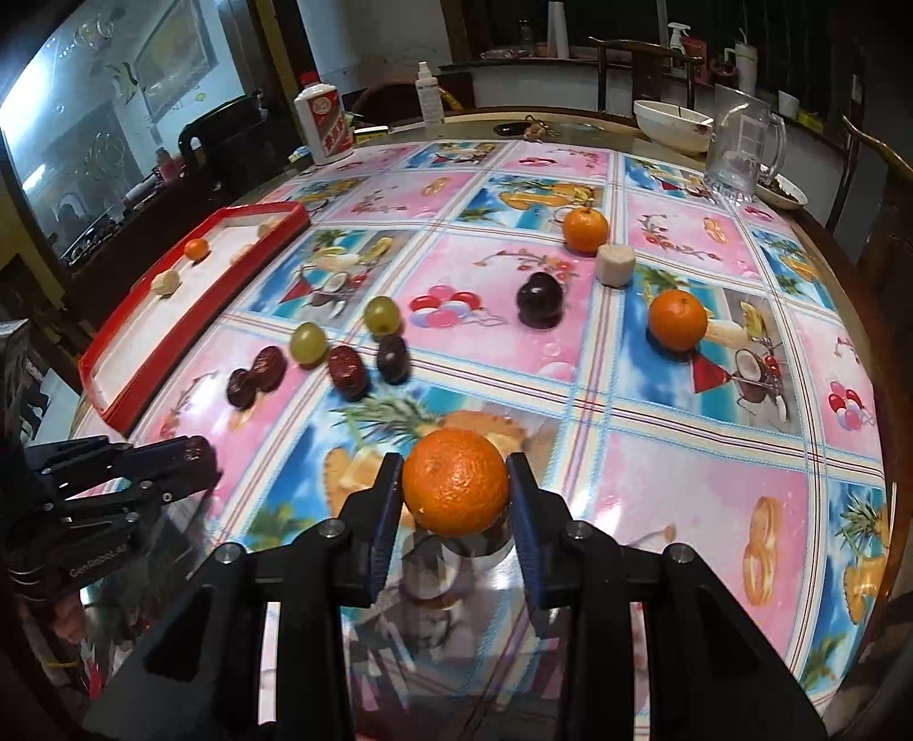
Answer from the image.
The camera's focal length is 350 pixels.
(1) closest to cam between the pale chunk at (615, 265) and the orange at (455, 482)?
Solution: The orange
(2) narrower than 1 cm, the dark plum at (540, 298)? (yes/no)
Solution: No
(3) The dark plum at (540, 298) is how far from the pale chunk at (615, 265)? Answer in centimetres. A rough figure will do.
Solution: 6 cm
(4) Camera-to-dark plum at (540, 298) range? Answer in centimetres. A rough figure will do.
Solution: 19 cm
